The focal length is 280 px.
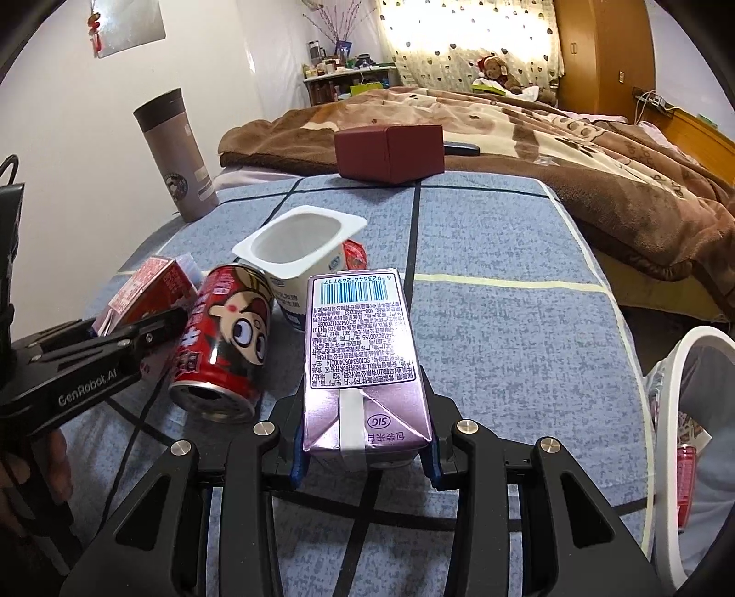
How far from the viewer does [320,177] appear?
35.2cm

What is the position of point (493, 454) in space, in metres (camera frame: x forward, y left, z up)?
(0.063, -0.036, -0.040)

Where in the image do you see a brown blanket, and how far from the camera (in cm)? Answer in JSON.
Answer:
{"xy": [574, 138], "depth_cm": 60.1}

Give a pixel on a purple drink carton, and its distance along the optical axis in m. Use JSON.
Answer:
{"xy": [361, 349], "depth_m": 0.089}

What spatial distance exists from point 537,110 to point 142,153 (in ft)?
5.982

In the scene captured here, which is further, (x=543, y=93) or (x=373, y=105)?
(x=543, y=93)

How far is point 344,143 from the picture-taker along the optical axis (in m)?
0.300

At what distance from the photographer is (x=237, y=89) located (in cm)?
115.4

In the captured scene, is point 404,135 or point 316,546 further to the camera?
point 404,135

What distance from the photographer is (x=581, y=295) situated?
6.16 inches

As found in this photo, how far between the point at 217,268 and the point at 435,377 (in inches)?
5.61

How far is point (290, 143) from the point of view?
59.2 centimetres

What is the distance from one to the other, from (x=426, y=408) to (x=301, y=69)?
2.495m

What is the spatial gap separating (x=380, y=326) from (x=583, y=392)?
0.124m

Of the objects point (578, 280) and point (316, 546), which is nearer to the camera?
point (316, 546)

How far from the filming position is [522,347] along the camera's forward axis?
143 mm

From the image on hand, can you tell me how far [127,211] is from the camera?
0.783m

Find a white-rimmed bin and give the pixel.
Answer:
(666, 413)

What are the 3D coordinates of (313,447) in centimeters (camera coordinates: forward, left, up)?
(7.1, 1.3, -4.0)

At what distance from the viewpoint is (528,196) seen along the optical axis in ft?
0.838

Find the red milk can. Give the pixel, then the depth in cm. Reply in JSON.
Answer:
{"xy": [225, 340], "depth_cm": 12.7}
